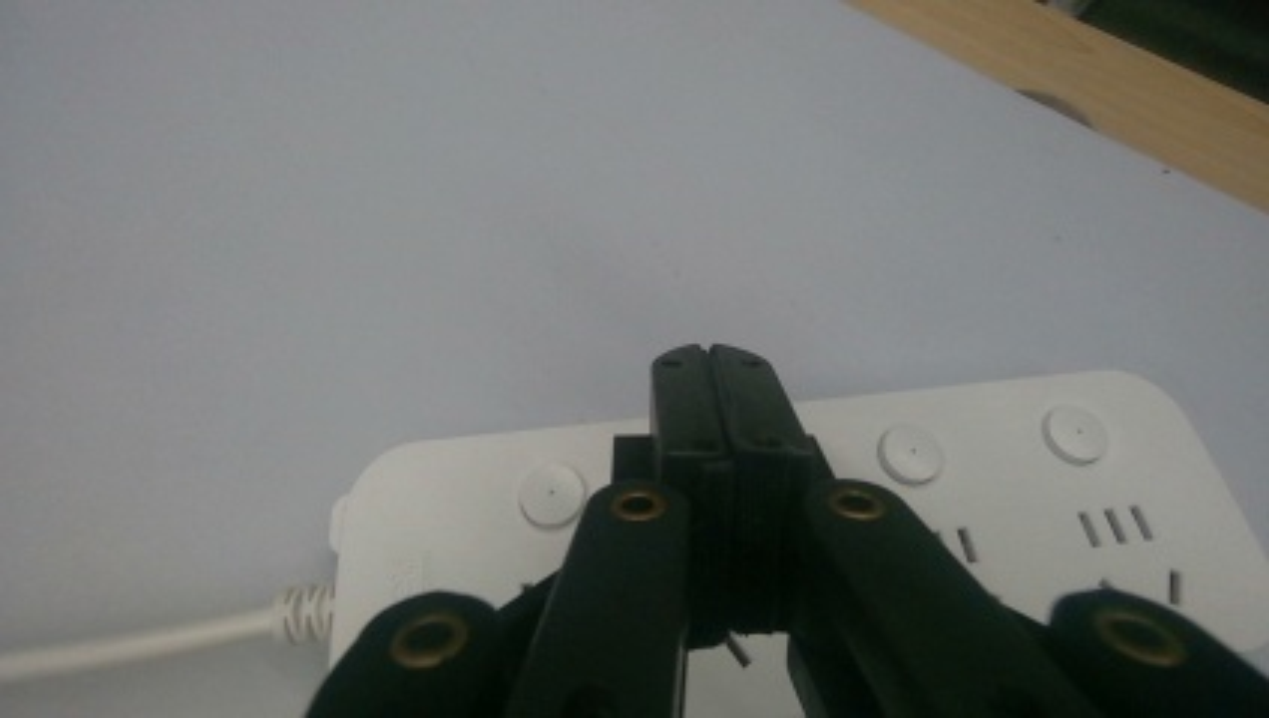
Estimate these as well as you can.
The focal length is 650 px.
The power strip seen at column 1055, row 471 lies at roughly 15.4 cm from the camera.
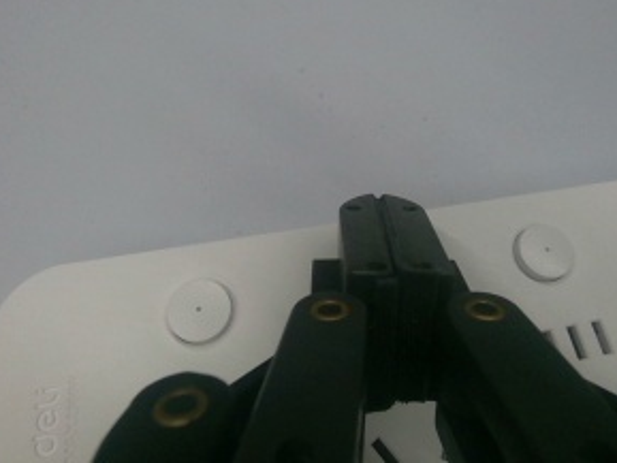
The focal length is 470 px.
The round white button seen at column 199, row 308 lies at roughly 10.5 cm from the camera.
